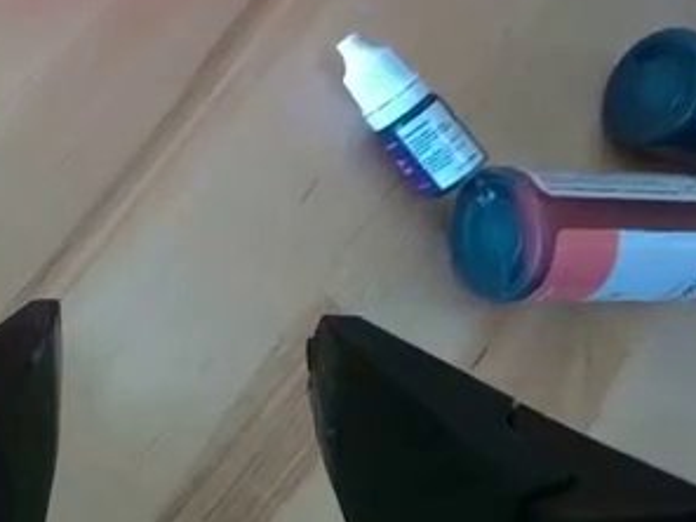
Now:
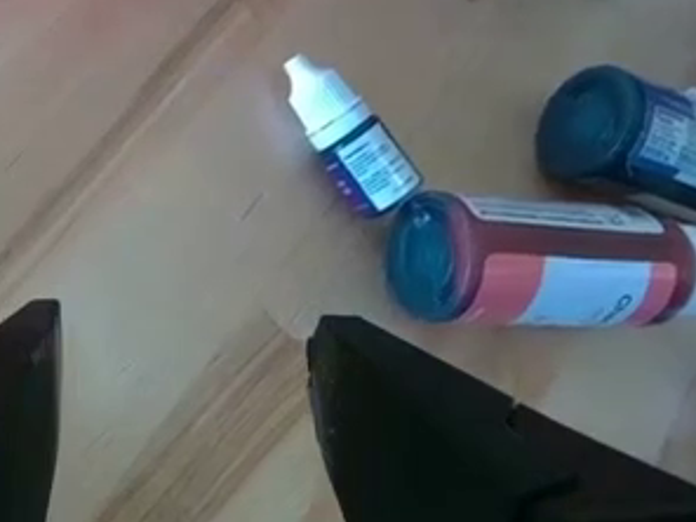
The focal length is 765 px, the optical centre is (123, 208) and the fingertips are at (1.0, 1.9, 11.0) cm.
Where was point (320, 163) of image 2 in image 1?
[378, 143]
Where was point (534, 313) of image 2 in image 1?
[609, 290]
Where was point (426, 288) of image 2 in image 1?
[494, 267]
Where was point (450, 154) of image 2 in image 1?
[514, 128]
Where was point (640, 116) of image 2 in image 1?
out of view
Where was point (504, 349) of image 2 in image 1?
[577, 327]
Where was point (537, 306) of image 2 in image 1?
[612, 282]
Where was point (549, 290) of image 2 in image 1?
[624, 265]
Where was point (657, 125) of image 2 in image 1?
out of view
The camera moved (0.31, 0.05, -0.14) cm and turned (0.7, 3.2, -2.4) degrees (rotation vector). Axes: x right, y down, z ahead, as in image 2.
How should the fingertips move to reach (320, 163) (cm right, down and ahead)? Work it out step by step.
In image 1: (378, 143)
Lens distortion: small, but there's too little parallax to triangulate reliably
Depth ≈ 21.1 cm
Right of the camera = (x − centre x) × depth / focal length = (320 − 123) × 21.1 / 765 = 5.4 cm
Down from the camera = (y − centre y) × depth / focal length = (163 − 208) × 21.1 / 765 = -1.2 cm
Offset = (right, down, depth) − fingertips = (5.4, -1.2, 21.1) − (1.0, 1.9, 11.0) = (4.4, -3.1, 10.1) cm
Between the fingers? no
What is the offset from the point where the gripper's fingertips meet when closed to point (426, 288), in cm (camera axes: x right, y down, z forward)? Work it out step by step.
In image 1: (494, 267)
Lens distortion: small
With the camera's turn undone = (494, 267) rotated by (-0.7, -3.2, 2.4) degrees = (440, 289)
Disparity in x = 440 − 426 = 14 px
Pixels from centre = 440 − 123 = 317 px
Depth = (focal length × move right − pixels from centre × move ahead) / disparity = (765 × 0.31 − 317 × (-0.14)) / 14 = (237.15 − (-44.38)) / 14 = 281.53 / 14 = 20.1 cm
Right of the camera = (x − centre x) × depth / focal length = (426 − 123) × 20.1 / 765 = 8.0 cm
Down from the camera = (y − centre y) × depth / focal length = (288 − 208) × 20.1 / 765 = 2.1 cm
Offset = (right, down, depth) − fingertips = (8.0, 2.1, 20.1) − (1.0, 1.9, 11.0) = (7.0, 0.2, 9.1) cm
Between the fingers? no
